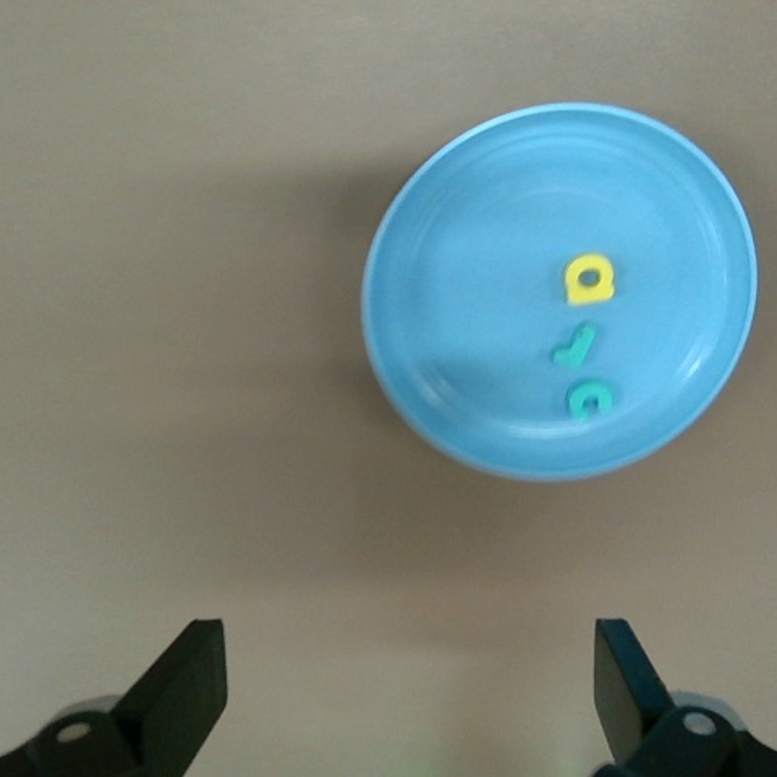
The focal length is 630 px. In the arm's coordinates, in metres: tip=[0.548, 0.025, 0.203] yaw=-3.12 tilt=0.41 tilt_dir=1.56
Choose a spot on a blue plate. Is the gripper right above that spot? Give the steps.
Blue plate: pixel (560, 275)
Where the gripper would land: (434, 338)
Error right in the image ≈ 0.067 m
Error up in the image ≈ 0.031 m
Image right, in the arm's axes = (cos(yaw), sin(yaw)) = (cos(-3.12), sin(-3.12)) = (-1.000, -0.022)
Image up, in the arm's axes = (-sin(yaw), cos(yaw)) = (0.022, -1.000)
Move = error right × image right + error up × image up = 0.067 × (-1.000, -0.022) + 0.031 × (0.022, -1.000) = (-0.066, -0.032) m
New position = tip + move = (0.548, 0.025) + (-0.066, -0.032) = (0.482, -0.007) m
Distance to move = √((-0.066)² + (-0.032)²) = 0.073 m
Lined up (within 0.02 m)? 0.073 ≥ 0.02, so no
